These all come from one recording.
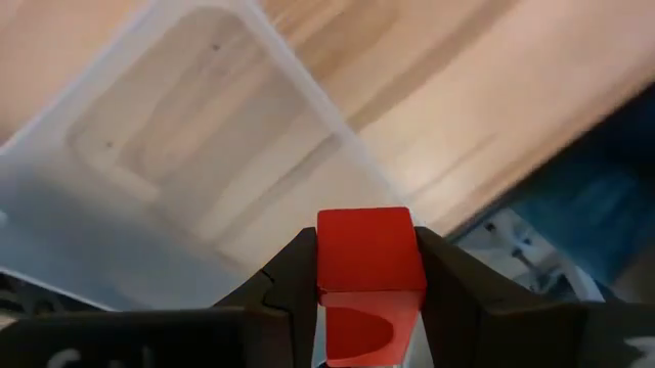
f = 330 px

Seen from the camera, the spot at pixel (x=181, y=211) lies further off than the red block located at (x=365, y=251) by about 0.101 metres.
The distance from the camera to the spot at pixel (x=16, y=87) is 0.144 metres.
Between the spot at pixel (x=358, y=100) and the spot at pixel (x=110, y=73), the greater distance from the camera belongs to the spot at pixel (x=358, y=100).
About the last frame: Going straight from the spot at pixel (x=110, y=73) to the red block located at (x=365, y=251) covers 0.142 metres.
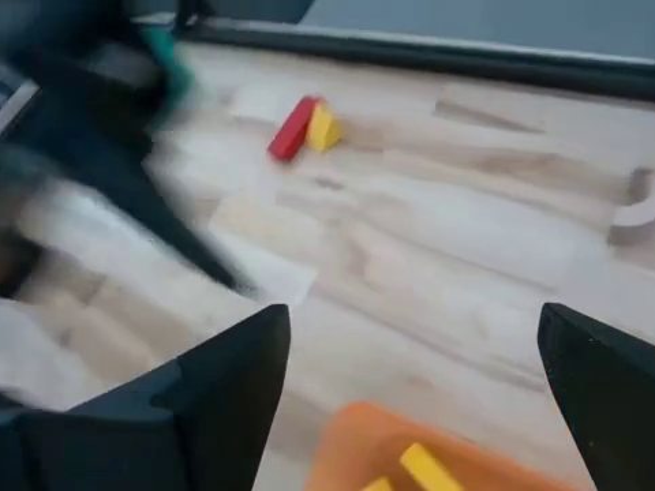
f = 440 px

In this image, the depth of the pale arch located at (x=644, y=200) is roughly 0.293 metres.
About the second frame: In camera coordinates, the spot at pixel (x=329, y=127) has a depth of 0.431 metres.
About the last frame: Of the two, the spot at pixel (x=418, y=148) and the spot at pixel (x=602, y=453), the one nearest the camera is the spot at pixel (x=602, y=453).
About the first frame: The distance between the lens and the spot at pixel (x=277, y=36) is 0.162 metres.
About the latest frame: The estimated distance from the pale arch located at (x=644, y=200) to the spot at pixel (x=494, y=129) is 0.134 metres.
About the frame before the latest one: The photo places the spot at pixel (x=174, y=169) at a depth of 0.182 metres.
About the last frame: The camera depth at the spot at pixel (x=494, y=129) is 0.374 metres.
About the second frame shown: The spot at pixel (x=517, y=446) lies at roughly 0.266 metres from the camera.
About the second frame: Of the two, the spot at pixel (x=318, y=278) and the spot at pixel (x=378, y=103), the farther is the spot at pixel (x=378, y=103).
